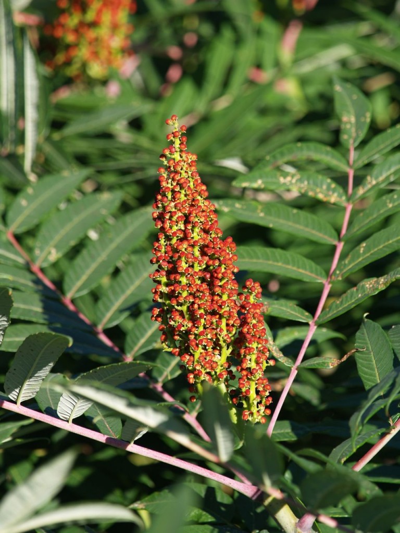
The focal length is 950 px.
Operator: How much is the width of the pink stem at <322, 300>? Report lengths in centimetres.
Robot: 0.3 cm
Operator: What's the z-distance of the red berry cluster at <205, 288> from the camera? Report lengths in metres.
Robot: 0.462 m
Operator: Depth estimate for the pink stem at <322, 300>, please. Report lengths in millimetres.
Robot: 526 mm
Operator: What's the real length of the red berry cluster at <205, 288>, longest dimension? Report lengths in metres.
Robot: 0.153 m
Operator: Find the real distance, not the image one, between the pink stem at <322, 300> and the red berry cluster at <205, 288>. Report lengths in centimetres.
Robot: 9.2 cm
